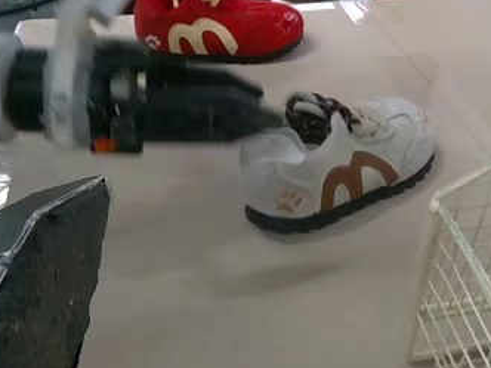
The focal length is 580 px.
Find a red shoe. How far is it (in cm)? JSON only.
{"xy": [192, 16], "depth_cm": 52.5}
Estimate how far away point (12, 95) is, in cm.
29.8
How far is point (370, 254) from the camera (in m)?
0.35
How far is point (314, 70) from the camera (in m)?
0.52
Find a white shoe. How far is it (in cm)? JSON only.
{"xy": [340, 157], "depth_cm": 33.7}
